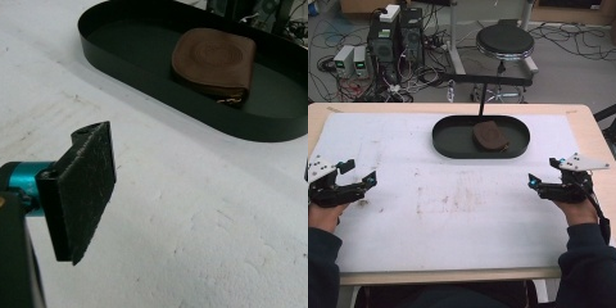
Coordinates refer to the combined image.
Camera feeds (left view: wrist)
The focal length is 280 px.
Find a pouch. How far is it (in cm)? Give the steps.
Location: (212, 61)
Edge pixels: (172, 53), (252, 74)
Span in pixels = √((252 - 172)² + (74 - 53)²) = 83 px
Real span ≈ 8.3 cm
Depth = focal length · real span / span in pixels = 280 · 8.3 / 83 = 28.0 cm
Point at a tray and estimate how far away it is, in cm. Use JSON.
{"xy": [275, 125], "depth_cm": 23.4}
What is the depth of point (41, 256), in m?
0.17
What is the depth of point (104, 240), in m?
0.18
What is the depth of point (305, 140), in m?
0.26
